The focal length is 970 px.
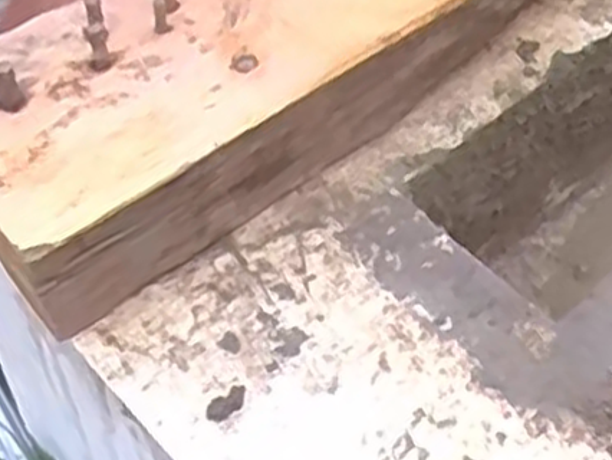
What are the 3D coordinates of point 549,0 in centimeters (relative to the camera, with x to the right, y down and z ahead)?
(15.1, -14.1, 58.4)

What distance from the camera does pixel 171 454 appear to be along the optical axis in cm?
39.3

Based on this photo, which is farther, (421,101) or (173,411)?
(421,101)

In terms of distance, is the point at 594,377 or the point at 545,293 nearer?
the point at 594,377

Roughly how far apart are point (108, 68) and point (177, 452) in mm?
173

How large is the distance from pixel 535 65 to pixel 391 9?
0.12 meters

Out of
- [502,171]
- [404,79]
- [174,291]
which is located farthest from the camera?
[502,171]

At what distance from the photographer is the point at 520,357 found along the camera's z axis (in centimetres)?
41.9

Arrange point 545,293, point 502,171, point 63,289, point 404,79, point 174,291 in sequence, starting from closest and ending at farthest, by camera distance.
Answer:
1. point 63,289
2. point 174,291
3. point 404,79
4. point 502,171
5. point 545,293

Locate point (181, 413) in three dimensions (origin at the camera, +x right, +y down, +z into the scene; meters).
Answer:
(-0.050, 0.073, 0.398)

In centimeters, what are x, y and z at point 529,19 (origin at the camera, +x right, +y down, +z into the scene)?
(13.5, -12.7, 57.3)

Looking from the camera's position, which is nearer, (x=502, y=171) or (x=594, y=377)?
(x=594, y=377)

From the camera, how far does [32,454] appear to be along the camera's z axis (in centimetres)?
67.3

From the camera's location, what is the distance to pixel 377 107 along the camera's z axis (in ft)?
1.57

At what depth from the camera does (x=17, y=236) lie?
0.38 meters

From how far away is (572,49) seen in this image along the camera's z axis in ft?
1.82

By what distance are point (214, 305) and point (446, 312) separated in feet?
0.34

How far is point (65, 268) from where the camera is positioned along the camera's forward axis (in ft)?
1.27

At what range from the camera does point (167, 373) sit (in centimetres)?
41.0

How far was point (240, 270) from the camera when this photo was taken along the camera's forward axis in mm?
445

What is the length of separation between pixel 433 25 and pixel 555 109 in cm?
13.3

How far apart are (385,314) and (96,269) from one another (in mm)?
126

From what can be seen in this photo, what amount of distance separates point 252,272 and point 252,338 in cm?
3.5
